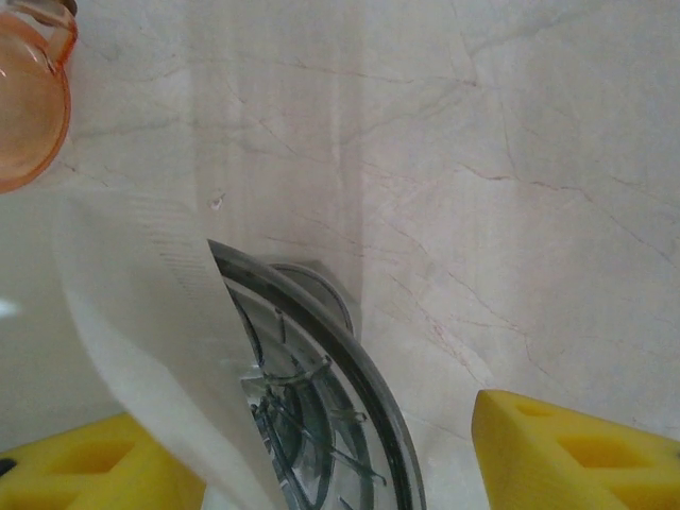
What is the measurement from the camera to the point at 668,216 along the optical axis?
229 mm

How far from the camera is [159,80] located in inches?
9.47

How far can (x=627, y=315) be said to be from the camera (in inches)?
9.13

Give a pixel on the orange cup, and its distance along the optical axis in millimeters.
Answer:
[27,97], 233 millimeters

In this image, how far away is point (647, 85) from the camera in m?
0.227

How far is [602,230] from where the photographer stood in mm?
231

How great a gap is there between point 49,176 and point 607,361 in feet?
1.119

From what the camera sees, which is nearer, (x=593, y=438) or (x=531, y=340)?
(x=593, y=438)

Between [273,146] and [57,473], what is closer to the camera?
[57,473]

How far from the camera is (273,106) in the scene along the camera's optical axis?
0.238 meters

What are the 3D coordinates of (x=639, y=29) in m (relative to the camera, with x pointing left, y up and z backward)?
(-0.166, 0.124, -0.226)

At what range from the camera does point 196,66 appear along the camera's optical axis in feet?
0.784

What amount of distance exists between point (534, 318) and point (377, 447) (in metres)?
0.194

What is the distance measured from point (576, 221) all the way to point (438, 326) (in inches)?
3.81

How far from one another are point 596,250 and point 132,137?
0.273 metres

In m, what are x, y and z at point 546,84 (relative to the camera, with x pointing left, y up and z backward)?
(-0.117, 0.095, -0.229)

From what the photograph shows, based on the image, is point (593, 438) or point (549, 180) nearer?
point (593, 438)

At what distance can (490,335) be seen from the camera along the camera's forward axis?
0.236 meters
